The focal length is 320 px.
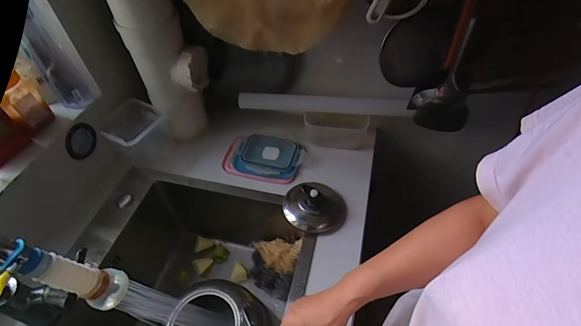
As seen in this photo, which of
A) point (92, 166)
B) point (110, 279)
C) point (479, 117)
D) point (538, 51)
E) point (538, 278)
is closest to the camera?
point (538, 278)

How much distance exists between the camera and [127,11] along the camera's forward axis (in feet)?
1.892

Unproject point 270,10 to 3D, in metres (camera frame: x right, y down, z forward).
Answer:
(-0.031, -0.239, 0.506)

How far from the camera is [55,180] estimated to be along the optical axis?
0.705 meters

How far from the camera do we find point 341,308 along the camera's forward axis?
1.284ft

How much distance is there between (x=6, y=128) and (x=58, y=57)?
6.39 inches

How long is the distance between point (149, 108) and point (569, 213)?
2.488 ft

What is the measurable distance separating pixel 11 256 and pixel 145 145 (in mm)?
458

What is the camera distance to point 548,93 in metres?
0.604

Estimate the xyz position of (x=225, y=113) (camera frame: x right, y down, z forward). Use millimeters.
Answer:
(-174, -133, 866)

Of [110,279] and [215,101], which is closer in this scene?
[110,279]

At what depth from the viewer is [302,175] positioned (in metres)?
0.712

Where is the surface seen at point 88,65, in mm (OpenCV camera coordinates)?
(-408, -198, 654)

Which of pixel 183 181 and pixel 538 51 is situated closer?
pixel 538 51

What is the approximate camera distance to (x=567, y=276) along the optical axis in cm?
18.6

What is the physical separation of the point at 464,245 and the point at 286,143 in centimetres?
46.7

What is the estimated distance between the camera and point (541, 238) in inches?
8.36

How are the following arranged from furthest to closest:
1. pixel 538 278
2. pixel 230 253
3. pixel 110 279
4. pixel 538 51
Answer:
1. pixel 230 253
2. pixel 538 51
3. pixel 110 279
4. pixel 538 278

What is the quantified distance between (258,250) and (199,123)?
33.2 centimetres

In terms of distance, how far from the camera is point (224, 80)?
773 millimetres

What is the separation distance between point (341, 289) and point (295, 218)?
0.256 metres

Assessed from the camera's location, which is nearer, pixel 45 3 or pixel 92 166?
pixel 45 3

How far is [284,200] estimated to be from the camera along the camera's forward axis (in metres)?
0.684
